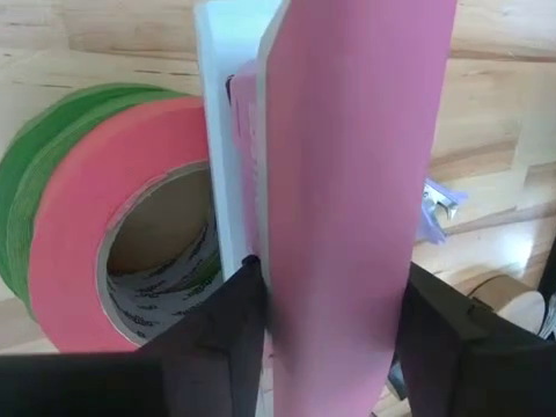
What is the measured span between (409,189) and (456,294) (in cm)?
2.7

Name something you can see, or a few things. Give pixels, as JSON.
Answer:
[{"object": "pink-red tape roll", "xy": [131, 220]}]

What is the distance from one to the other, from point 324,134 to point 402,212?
2.2cm

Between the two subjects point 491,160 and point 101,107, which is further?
point 491,160

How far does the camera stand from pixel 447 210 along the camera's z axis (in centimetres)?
30.8

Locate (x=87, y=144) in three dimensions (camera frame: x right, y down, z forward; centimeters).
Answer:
(-5.8, -2.0, 11.5)

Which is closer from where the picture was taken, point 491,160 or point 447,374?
point 447,374

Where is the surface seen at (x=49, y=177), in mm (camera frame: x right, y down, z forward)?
(-73, -10, 122)

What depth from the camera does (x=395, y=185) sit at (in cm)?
6.9

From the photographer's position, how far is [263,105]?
7.5 cm

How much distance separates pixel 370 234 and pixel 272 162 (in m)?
0.024

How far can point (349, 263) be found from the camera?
0.074 meters

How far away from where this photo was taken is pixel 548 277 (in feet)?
1.487

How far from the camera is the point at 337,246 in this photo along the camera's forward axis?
0.072m

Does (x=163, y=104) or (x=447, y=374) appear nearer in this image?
(x=447, y=374)

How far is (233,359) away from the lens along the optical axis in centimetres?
6.3

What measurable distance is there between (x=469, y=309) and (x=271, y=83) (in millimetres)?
58

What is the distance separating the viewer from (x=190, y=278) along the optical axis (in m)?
0.204
